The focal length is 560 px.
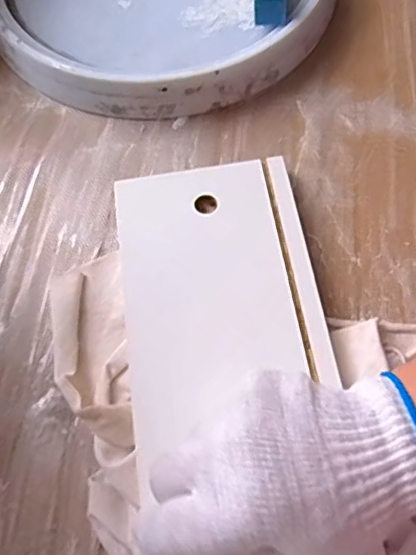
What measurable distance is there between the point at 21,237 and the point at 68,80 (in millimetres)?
122

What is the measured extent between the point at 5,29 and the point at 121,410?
302 millimetres

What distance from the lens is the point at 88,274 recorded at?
38.2 cm

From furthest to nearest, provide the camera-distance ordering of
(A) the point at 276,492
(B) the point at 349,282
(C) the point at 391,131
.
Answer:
(C) the point at 391,131 → (B) the point at 349,282 → (A) the point at 276,492

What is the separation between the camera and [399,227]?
376mm

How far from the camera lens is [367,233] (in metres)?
0.377

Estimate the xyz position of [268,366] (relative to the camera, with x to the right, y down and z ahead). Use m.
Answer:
(0.035, 0.050, 0.327)

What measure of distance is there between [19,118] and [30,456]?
0.803ft

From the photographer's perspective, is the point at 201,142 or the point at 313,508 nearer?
the point at 313,508

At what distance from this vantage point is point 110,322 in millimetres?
368

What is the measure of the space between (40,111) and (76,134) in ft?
0.121

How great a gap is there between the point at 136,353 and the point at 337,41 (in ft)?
1.000

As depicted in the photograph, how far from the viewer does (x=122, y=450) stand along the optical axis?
1.060 ft

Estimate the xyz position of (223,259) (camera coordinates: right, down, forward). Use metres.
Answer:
(0.010, -0.012, 0.358)

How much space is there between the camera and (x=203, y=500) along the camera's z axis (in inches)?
9.65

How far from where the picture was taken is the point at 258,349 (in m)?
0.332

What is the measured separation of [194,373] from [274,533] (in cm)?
11.0

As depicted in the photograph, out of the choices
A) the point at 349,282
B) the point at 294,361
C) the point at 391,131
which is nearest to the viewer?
the point at 294,361

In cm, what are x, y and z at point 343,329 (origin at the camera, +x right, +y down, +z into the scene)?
(8.4, 3.2, 34.7)

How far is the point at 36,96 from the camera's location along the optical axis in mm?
441

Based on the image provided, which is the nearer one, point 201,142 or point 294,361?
point 294,361

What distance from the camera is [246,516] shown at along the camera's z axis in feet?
0.765

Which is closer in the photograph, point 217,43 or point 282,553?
point 282,553
